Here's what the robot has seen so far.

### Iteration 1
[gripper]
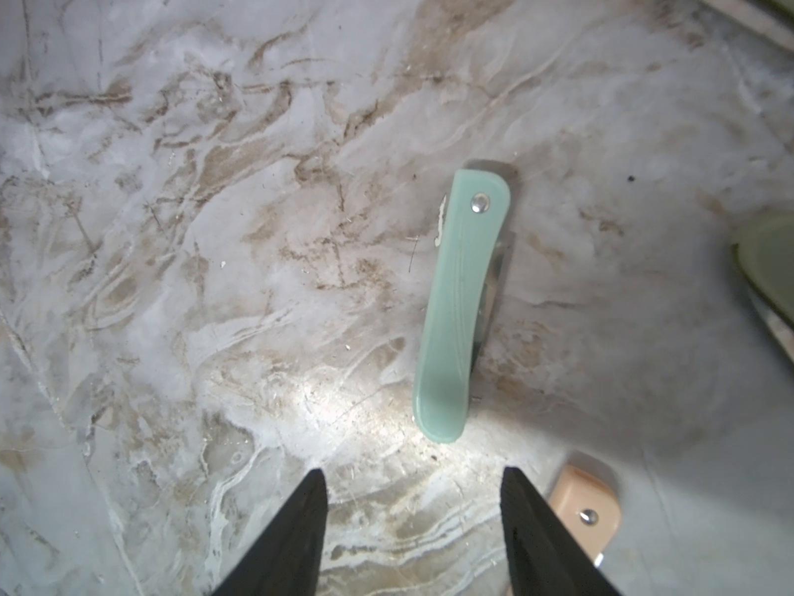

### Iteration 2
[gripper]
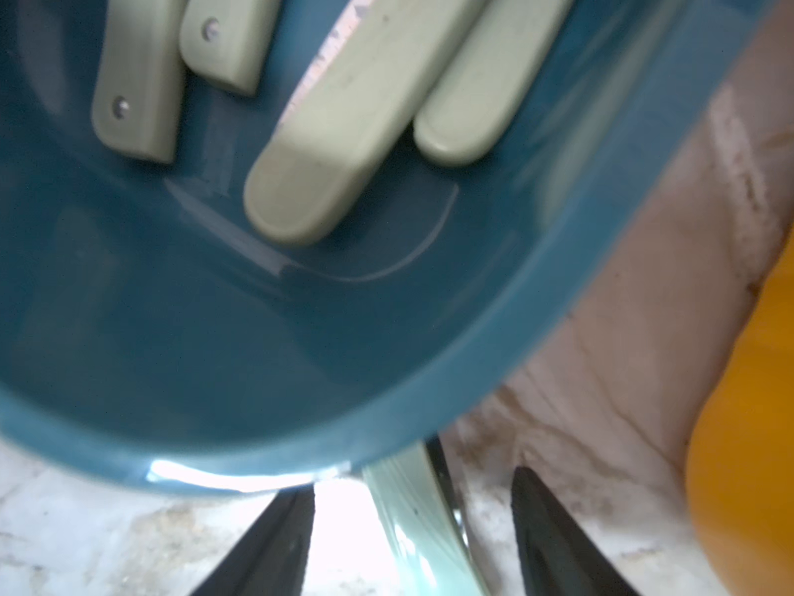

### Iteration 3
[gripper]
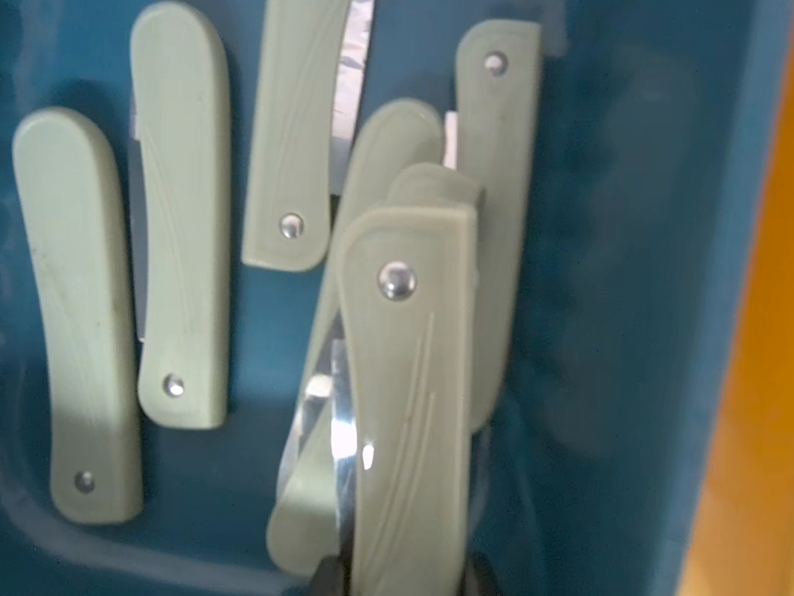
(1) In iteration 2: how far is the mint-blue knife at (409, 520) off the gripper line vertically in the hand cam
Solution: Down by 1.1 cm.
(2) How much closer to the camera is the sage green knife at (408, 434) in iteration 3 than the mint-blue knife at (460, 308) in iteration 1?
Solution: 5.2 cm.
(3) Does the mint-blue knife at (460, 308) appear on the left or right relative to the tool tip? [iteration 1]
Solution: Right.
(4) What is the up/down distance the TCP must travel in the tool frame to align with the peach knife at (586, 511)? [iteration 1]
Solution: Down by 2.8 cm.
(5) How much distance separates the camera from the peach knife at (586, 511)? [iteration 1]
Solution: About 11.8 cm.
